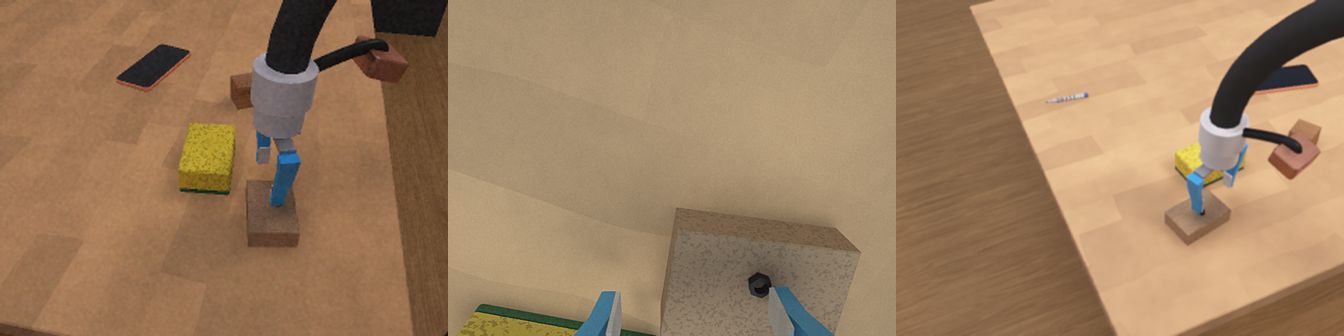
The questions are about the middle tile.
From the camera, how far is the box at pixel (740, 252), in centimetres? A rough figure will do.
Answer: roughly 17 cm
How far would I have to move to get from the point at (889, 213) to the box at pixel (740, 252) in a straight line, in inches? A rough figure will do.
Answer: roughly 4 in
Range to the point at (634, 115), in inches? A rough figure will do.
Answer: roughly 7 in
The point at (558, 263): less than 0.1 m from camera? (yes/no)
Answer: no
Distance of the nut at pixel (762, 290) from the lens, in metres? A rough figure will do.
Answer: roughly 0.17 m
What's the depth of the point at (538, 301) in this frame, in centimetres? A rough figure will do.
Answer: roughly 20 cm
